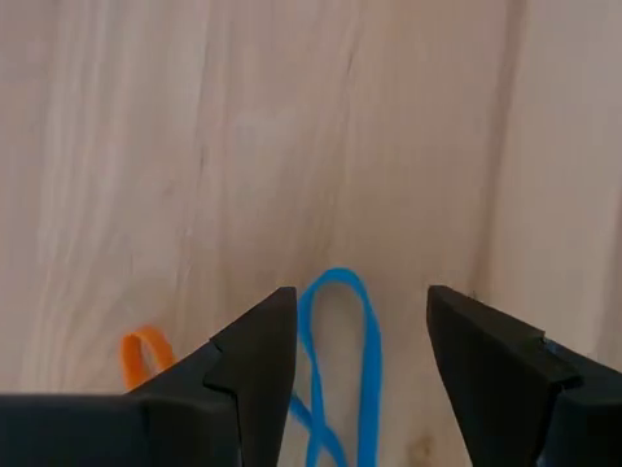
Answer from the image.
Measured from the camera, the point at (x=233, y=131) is 13.1cm away.
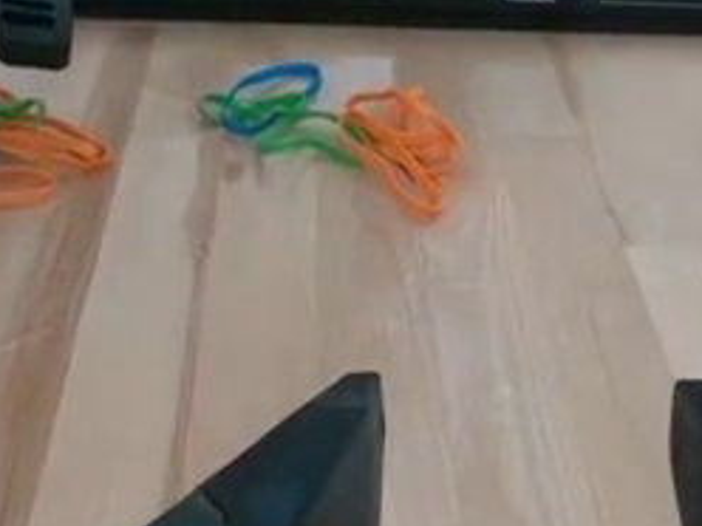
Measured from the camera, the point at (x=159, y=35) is 55.1cm away.
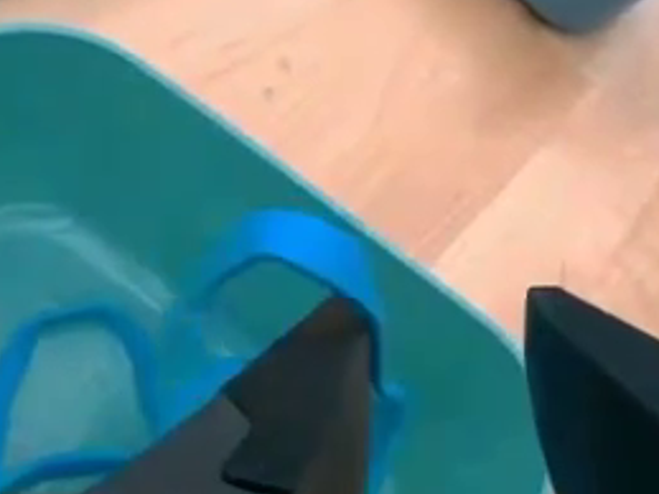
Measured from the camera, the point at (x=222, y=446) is 6.7cm away.
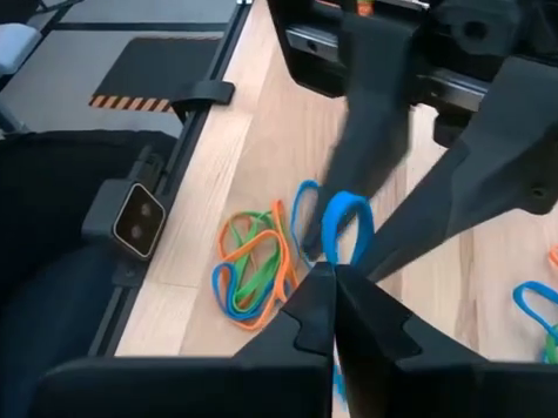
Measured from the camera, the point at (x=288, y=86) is 36.4cm away.
